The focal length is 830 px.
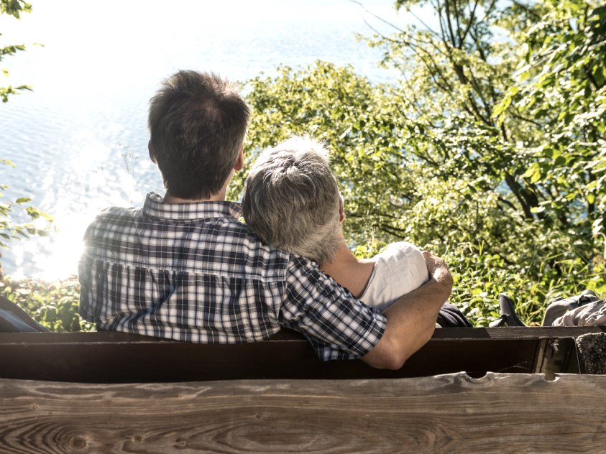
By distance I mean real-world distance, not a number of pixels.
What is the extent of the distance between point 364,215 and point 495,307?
670 centimetres

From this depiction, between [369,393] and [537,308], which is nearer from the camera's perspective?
[369,393]

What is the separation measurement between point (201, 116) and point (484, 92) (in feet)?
35.5

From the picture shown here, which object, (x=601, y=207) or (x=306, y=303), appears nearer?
(x=306, y=303)

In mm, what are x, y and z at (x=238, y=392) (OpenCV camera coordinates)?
(-119, 303, 1513)

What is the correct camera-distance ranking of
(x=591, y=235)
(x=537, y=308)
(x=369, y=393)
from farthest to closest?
(x=591, y=235) > (x=537, y=308) > (x=369, y=393)

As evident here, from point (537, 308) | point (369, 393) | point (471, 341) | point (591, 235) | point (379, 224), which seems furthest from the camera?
point (379, 224)

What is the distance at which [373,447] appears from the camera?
4.98ft

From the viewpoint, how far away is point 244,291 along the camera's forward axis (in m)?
1.90

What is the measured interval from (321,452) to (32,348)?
26.6 inches

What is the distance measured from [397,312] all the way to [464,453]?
19.6 inches

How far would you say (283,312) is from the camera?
1931 millimetres

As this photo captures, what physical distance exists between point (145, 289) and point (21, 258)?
796cm

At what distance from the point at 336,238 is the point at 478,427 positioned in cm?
70

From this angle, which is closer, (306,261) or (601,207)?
(306,261)

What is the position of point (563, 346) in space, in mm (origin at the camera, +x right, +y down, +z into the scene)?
(601, 276, 1918)

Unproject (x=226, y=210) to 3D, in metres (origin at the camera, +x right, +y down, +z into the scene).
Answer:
(-0.18, -0.04, 1.98)

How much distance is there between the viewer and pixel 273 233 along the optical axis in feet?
6.50

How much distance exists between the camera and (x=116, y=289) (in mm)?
2001

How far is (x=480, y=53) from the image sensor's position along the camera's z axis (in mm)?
12744

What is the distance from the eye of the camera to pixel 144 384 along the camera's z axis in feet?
4.95

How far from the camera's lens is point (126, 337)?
1.82 m

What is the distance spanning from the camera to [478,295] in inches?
173
